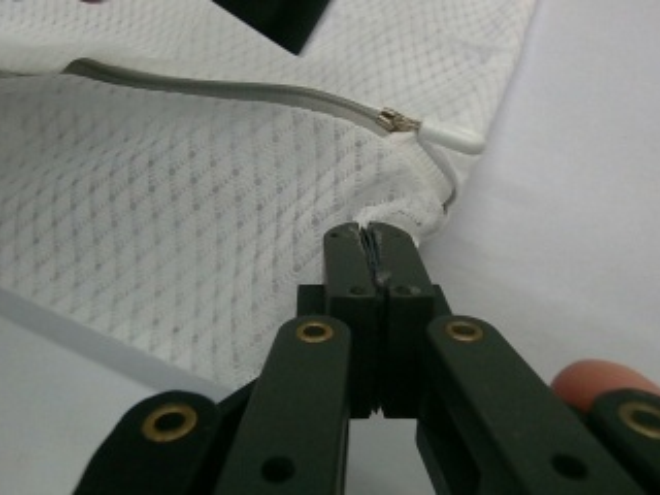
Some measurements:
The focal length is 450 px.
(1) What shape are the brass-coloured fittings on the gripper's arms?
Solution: They are round rings.
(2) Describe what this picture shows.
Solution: A dark robotic gripper is closed at the edge of a white mesh fabric item with a grey zip, which lies on a pale surface.
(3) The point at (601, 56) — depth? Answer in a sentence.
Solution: The point at (601, 56) sits 0.194 m from the camera.
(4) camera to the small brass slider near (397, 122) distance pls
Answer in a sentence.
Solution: Looking through the camera, the small brass slider near (397, 122) is about 0.115 m away.
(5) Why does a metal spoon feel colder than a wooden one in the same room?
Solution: Metal conducts heat away from your hand faster than wood does.
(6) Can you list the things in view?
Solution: There is a white mesh bag or cloth with a zip, a dark gripper, a rounded reddish-orange object, part of a black object and a pale surface.
